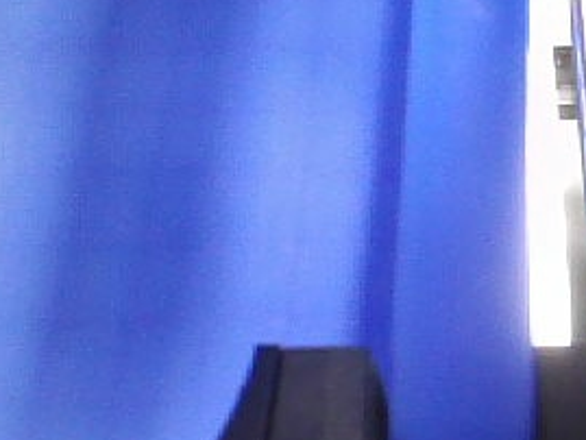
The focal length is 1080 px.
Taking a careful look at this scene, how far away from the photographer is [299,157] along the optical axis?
12.17 inches

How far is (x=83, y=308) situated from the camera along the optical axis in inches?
11.43

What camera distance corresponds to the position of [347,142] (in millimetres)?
315

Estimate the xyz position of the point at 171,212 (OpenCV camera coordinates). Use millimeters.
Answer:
(-33, -2, 302)

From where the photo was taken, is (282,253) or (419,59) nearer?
(419,59)

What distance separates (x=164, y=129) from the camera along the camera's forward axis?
31.9cm

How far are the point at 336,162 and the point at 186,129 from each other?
0.04 metres

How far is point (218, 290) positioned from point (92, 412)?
0.04 m

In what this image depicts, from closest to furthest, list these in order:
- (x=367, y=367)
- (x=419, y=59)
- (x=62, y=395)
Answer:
(x=367, y=367) < (x=419, y=59) < (x=62, y=395)

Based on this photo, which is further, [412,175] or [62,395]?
[62,395]

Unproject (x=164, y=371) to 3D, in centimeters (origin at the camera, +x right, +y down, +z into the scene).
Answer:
(-3.2, 3.9, 29.1)

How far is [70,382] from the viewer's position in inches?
11.30

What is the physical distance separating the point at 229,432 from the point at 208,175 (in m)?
0.21

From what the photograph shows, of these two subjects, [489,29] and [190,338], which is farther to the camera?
[190,338]

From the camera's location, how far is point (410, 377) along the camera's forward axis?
0.331 ft

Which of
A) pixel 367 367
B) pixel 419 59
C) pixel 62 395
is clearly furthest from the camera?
pixel 62 395

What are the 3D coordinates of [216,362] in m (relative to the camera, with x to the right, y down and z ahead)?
(-0.019, 0.037, 0.293)

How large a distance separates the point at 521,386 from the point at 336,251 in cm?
20.3

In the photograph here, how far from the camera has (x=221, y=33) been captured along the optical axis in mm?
326

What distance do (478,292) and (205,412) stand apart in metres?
0.20

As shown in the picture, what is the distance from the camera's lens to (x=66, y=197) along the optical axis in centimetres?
31.1

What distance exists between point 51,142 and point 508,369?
24.3cm

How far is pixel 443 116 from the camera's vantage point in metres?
0.12
